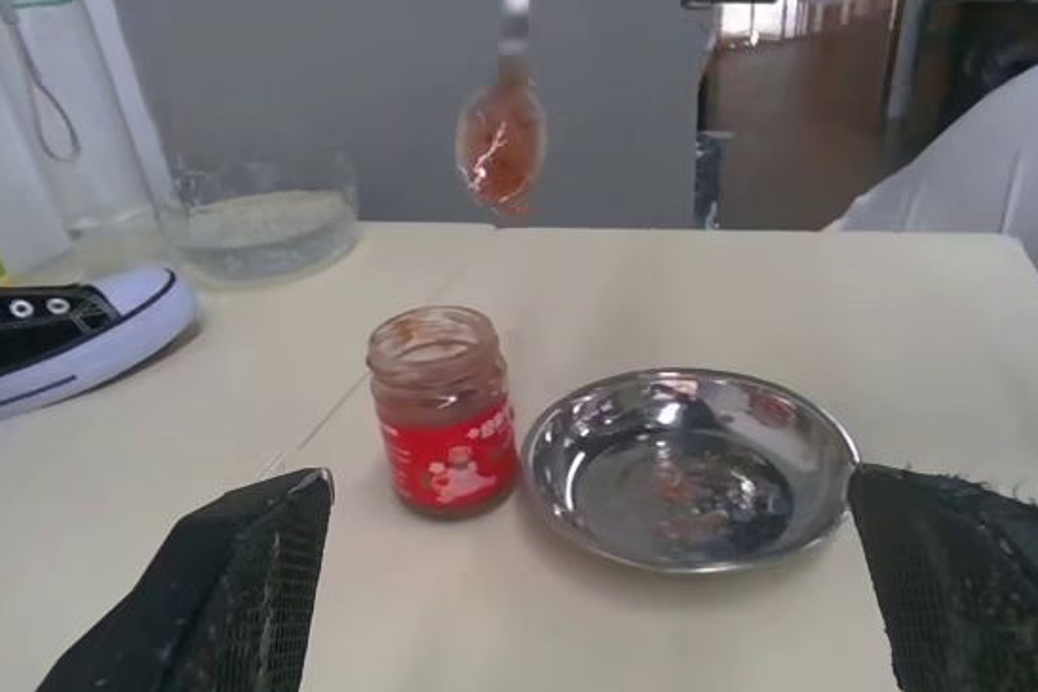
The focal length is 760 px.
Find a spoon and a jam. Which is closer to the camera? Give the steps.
Spoon: pixel (500, 126), depth ≈ 23.2 cm
Jam: pixel (438, 364), depth ≈ 29.9 cm
Comparison: 23.2 < 29.9
Closer to the camera: spoon
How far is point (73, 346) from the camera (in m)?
0.445
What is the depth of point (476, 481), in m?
0.320
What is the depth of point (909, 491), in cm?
8.6
